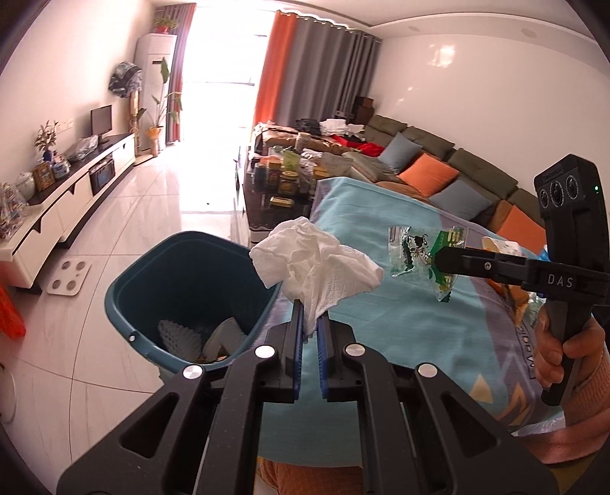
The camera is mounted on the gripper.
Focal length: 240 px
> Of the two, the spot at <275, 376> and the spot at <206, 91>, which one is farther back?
the spot at <206, 91>
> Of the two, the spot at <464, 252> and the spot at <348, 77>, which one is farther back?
the spot at <348, 77>
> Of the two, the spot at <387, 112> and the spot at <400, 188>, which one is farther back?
the spot at <387, 112>
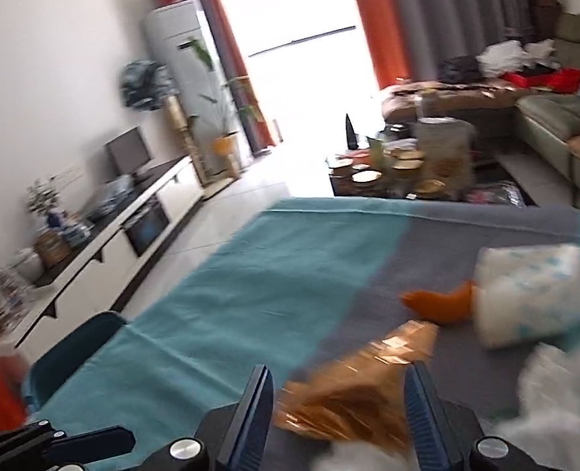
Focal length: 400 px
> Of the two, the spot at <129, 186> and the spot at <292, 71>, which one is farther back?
the spot at <292, 71>
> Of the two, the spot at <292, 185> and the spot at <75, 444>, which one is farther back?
the spot at <292, 185>
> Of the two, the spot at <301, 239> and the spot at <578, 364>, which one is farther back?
the spot at <301, 239>
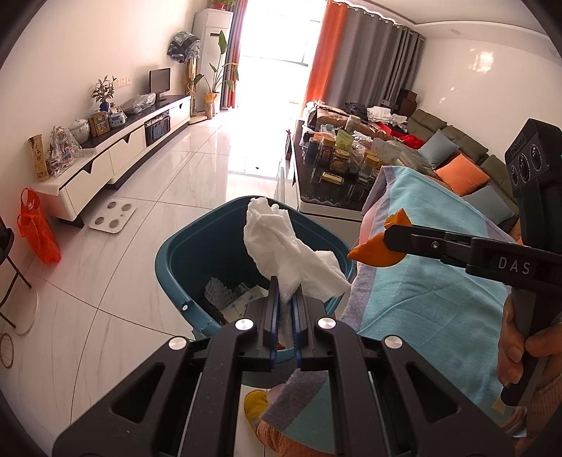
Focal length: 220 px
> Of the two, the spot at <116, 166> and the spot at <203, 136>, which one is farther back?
the spot at <203, 136>
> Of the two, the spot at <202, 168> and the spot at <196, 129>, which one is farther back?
the spot at <196, 129>
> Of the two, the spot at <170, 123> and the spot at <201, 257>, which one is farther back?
the spot at <170, 123>
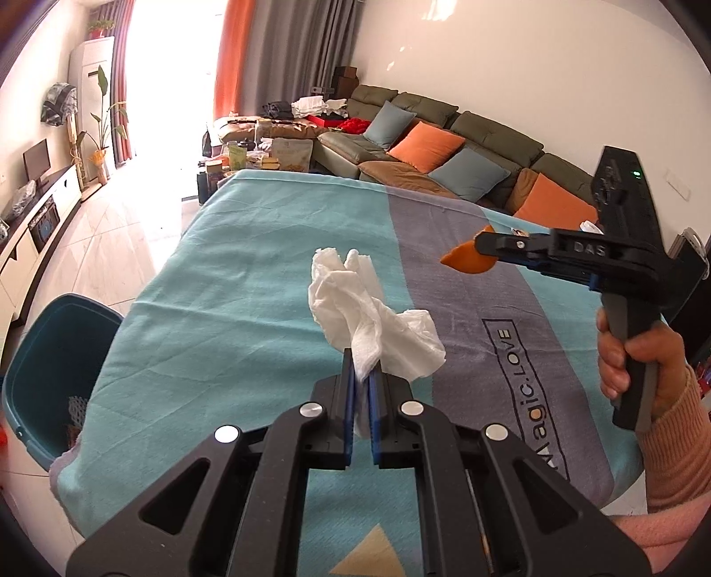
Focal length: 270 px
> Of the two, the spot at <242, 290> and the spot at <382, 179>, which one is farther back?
the spot at <382, 179>
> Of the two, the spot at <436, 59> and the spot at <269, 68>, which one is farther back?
the spot at <269, 68>
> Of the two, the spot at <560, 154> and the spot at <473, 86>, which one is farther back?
the spot at <473, 86>
